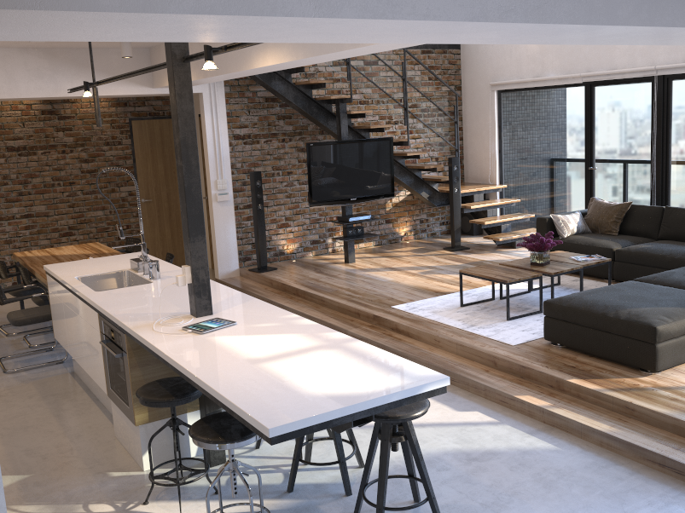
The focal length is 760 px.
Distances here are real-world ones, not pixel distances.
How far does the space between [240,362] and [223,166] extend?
19.8 ft

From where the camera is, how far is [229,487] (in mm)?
4204

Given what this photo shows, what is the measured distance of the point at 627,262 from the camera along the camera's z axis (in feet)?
24.1

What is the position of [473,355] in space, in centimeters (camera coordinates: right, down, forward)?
(100, 75, 573)

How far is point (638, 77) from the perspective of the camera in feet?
27.5

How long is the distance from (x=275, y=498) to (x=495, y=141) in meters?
7.48

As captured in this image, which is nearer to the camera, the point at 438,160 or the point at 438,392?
the point at 438,392

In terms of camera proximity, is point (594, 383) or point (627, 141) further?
point (627, 141)

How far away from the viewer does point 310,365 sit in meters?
3.35

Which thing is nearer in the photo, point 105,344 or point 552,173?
point 105,344

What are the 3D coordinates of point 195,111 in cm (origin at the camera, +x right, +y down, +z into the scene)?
(-200, -198, 1034)

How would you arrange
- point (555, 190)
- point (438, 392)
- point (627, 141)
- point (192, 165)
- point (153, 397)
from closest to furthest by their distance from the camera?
1. point (438, 392)
2. point (153, 397)
3. point (192, 165)
4. point (627, 141)
5. point (555, 190)

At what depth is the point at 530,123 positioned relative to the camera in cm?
995

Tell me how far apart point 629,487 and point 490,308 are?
3017 mm

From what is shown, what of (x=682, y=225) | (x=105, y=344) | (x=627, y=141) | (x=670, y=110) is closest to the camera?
(x=105, y=344)

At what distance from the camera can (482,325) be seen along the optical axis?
6280 mm

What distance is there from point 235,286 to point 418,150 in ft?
11.3

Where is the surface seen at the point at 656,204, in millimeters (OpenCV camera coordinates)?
(3535, -581, 8417)

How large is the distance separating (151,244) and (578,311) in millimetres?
6876

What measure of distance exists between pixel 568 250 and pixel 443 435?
12.8 ft

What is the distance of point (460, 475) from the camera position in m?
4.17

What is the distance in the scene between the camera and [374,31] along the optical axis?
2517 millimetres

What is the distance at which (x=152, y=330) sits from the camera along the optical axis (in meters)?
4.09
